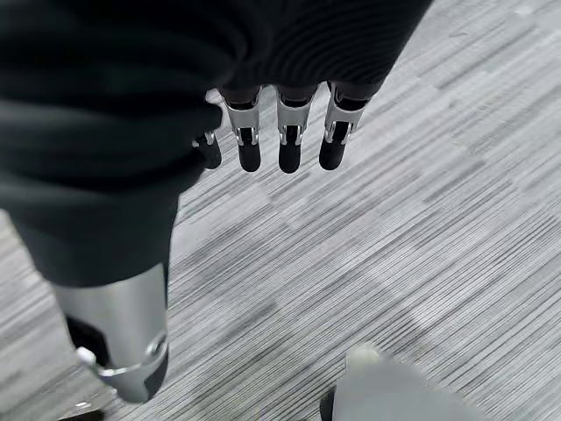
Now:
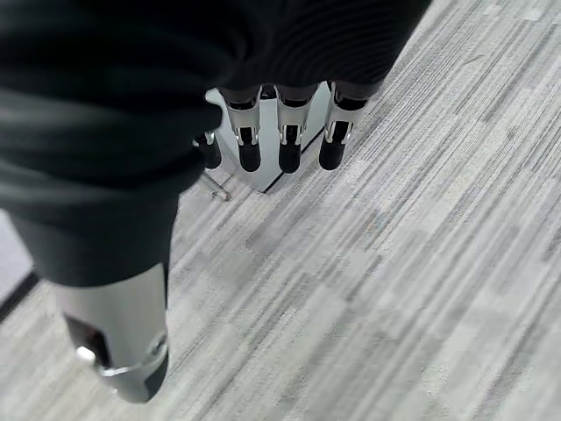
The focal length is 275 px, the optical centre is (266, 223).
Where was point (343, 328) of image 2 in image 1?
[258, 221]
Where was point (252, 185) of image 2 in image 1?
hidden
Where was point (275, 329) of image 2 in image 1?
[205, 211]
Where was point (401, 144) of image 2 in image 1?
hidden
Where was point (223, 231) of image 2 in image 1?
hidden
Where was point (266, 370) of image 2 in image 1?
[187, 238]
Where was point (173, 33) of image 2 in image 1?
on the gripper
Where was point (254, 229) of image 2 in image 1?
hidden
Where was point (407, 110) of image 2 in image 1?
hidden
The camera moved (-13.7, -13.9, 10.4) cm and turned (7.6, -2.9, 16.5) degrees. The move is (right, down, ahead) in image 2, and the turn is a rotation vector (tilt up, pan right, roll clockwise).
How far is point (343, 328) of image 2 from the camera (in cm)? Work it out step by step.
Match in image 1: (258, 221)
Lens distortion: small
With the camera's turn undone = (258, 221) rotated by (-7.6, 2.9, -16.5) degrees = (277, 258)
Parallax in y = 258 - 328 = -70 px
Pixels from centre = 258 - 223 = 35 px
Depth = (focal length × move down - pixels from centre × move ahead) / parallax = (275 × (-13.9) - 35 × 10.4) / (-70) = (-3822.5 - 364) / (-70) = -4186.5 / (-70) = 59.8 cm
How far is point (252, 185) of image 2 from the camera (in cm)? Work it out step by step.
Match in image 1: hidden, so can't triangulate
Estimated depth ≈ 80.0 cm
